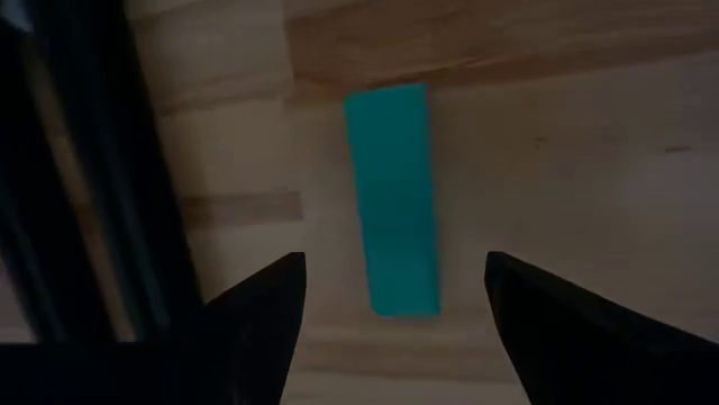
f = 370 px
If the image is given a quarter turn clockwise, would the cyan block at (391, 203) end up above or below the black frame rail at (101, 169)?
Below.
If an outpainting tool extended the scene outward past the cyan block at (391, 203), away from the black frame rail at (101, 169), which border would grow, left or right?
Right.
